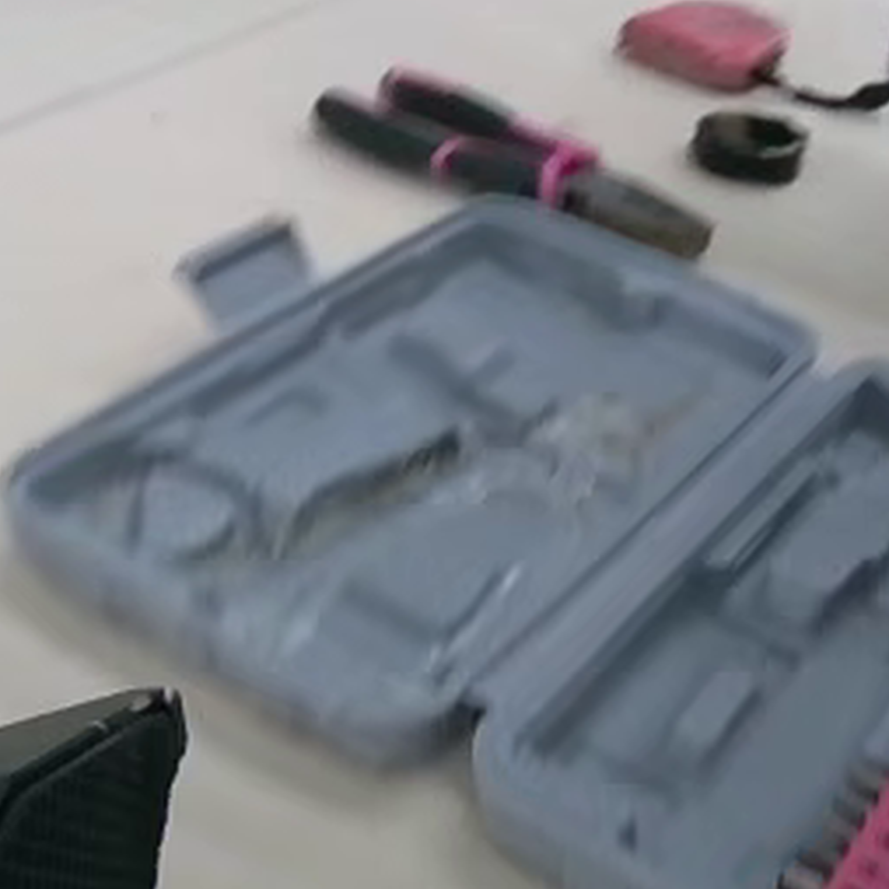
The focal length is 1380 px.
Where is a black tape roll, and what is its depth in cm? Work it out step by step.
Position in the image: (740, 145)
Edges: (695, 140), (803, 153)
Apparent span = √((803 - 695)² + (153 - 140)²) = 109 px
True span ≈ 4.0 cm
Depth = focal length × true span / apparent span = 1380 × 4.0 / 109 = 50.6 cm
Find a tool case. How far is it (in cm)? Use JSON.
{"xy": [516, 477], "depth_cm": 34.1}
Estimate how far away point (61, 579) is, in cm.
30.2
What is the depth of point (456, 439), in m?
0.346
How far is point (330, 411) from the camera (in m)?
0.346
